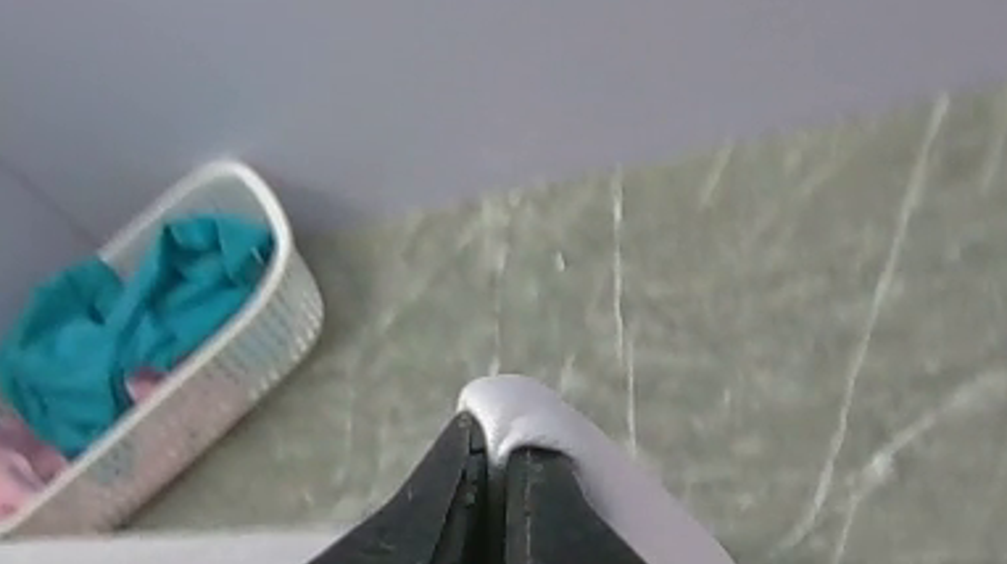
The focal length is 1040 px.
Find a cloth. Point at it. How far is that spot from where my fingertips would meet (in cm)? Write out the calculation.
Where the fingertips would meet: at (503, 438), depth: about 14.9 cm
Cloth: at (93, 328), depth: about 84.2 cm
Ahead = object depth - fingertip depth = 84.2 - 14.9 = 69.3 cm
Right of the fingertips: about -35.9 cm
Down from the fingertips: about -0.3 cm
Straight-line distance = sqrt(ahead^2 + right^2 + down^2) = sqrt(69.3^2 + (-35.9)^2 + (-0.3)^2) = 78.0 cm
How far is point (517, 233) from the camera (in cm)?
81.8
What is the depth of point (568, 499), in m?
0.108
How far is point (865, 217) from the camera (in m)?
0.662
